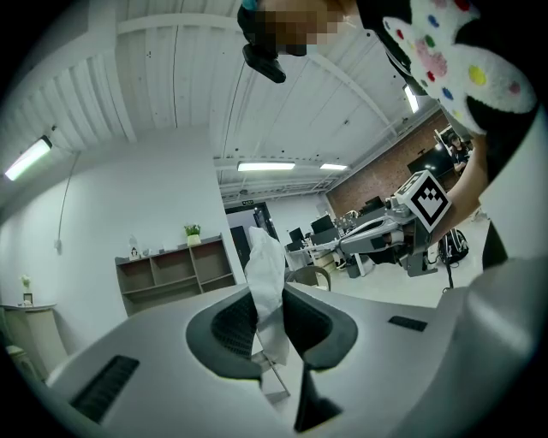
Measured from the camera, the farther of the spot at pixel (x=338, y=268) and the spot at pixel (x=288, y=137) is the spot at pixel (x=338, y=268).
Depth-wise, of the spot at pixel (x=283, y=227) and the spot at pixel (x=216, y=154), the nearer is the spot at pixel (x=216, y=154).
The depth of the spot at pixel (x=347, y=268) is 214 centimeters.
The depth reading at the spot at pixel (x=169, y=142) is 117 centimeters.
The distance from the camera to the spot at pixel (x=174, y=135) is 122 centimeters.
